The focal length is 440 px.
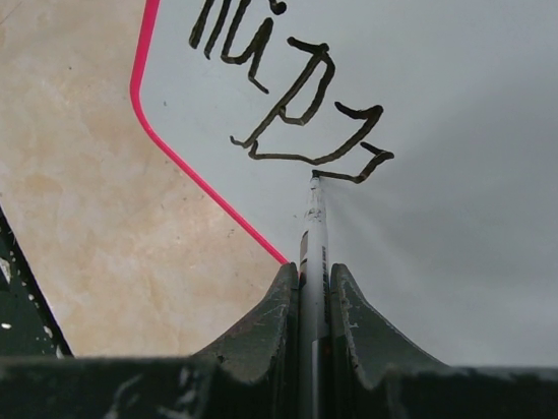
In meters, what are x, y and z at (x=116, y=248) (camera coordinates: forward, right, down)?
(0.290, -0.101, 0.025)

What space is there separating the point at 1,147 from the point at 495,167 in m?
0.292

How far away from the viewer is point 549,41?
0.387ft

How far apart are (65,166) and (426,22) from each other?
243 mm

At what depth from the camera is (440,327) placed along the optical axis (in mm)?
211

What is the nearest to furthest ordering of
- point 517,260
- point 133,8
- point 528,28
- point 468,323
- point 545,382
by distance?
point 545,382
point 528,28
point 517,260
point 468,323
point 133,8

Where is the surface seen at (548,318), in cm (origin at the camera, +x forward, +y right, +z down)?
(17.4, 11.5, 4.7)

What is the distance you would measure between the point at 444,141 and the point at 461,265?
0.212ft

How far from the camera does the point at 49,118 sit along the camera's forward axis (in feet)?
0.961

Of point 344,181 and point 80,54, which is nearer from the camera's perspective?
point 344,181

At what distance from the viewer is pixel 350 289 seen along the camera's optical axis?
117 mm

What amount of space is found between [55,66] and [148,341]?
0.182 m

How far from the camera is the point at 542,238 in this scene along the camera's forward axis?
15.6 centimetres

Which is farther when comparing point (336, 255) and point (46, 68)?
point (46, 68)

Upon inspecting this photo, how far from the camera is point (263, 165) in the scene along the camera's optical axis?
20.9cm

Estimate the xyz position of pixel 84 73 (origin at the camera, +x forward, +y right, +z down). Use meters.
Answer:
(0.289, -0.119, -0.084)

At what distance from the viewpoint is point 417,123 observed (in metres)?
0.150

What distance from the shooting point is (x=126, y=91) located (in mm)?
286

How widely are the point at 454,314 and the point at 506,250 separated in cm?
4.9

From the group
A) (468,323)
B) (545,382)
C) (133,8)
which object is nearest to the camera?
(545,382)

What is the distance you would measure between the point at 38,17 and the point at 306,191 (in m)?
0.215

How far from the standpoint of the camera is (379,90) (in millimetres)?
151

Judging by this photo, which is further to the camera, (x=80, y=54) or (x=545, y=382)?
(x=80, y=54)
